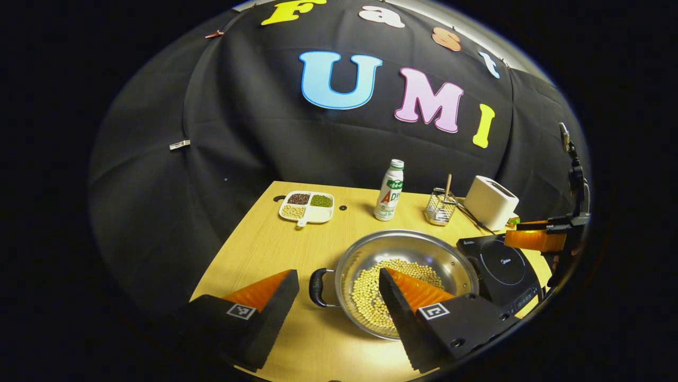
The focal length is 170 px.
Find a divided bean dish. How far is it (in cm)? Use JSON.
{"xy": [307, 207], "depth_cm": 50.0}
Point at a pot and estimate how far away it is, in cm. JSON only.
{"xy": [410, 245], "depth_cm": 34.7}
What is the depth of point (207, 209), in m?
0.619
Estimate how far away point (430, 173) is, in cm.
75.9
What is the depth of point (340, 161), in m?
0.687
